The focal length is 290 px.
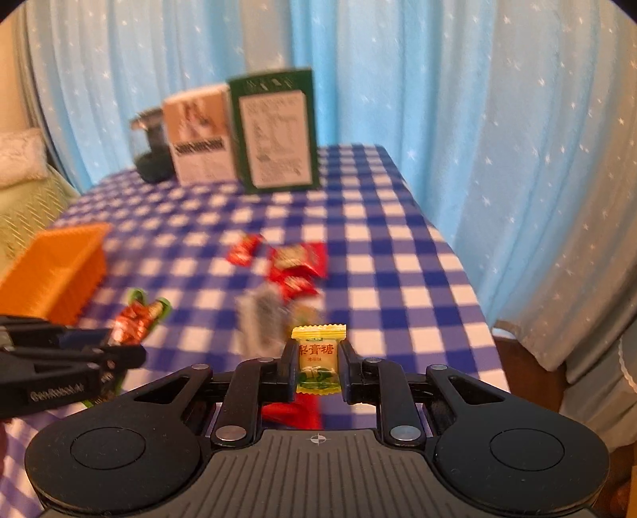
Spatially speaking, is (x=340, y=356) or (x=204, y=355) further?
(x=204, y=355)

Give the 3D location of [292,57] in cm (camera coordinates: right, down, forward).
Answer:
(-6.0, -50.4, 55.1)

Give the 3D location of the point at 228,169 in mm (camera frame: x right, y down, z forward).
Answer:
(-170, -202, 525)

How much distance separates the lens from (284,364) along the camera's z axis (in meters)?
0.10

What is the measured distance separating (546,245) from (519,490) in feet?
3.21

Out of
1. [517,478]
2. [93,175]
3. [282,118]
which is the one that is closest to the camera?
[517,478]

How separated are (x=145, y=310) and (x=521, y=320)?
4.069ft

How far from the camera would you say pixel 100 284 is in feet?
1.11

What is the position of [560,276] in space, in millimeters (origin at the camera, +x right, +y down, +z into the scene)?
(840, 2, 779)

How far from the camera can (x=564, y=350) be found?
830mm

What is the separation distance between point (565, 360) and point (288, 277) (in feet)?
4.33

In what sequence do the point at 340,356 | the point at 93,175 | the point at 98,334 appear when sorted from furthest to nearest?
the point at 93,175 > the point at 98,334 > the point at 340,356

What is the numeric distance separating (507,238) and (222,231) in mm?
723

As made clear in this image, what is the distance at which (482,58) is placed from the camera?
0.45 m

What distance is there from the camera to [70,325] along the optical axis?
280 mm

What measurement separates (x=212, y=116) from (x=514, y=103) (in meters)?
0.65

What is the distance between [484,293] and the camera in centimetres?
85.3

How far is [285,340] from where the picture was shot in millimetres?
233

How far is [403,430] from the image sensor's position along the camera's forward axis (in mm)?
57

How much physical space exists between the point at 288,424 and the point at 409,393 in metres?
0.16

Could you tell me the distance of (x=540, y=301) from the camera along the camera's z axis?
88.1cm

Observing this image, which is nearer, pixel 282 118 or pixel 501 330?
pixel 282 118
